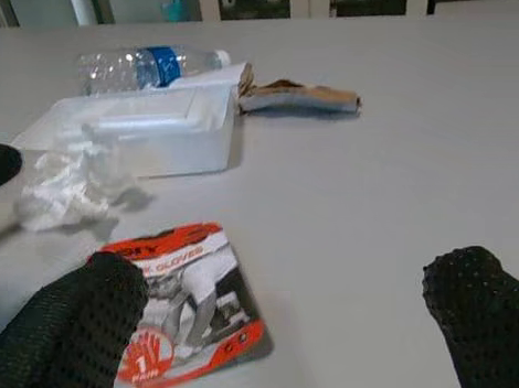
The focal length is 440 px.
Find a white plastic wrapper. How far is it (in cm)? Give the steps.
Pixel: (72, 187)
Edges: (22, 193), (128, 174)
Size in pixels = √((128 − 22)² + (193 − 174)²) = 108 px
Physical size ≈ 6.8 cm
Distance = focal length × physical size ÷ size in pixels = 440 × 6.8 ÷ 108 = 27.7 cm
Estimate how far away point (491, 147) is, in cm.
29.0
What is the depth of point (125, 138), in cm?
30.1
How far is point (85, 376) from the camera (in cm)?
7.3
